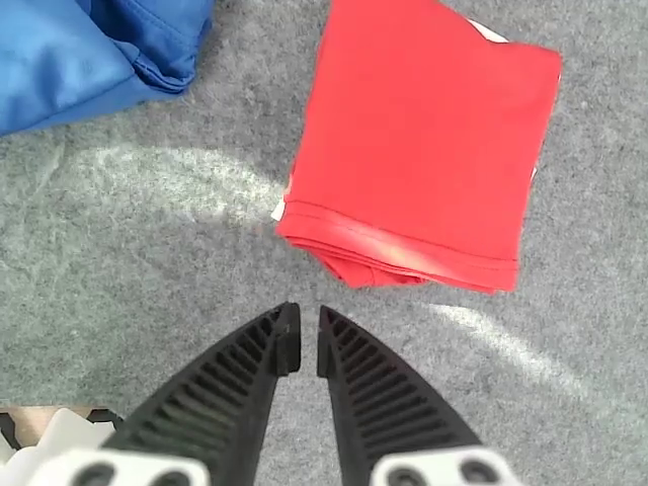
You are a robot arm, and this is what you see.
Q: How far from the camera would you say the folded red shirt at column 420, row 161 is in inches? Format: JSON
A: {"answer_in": 9.9}
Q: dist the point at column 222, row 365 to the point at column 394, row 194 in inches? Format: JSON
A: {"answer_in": 6.4}
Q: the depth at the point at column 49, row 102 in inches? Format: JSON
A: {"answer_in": 8.2}
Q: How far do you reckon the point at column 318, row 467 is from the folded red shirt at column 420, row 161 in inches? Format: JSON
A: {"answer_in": 8.3}
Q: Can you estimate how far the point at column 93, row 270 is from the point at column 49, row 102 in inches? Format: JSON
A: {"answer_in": 3.6}
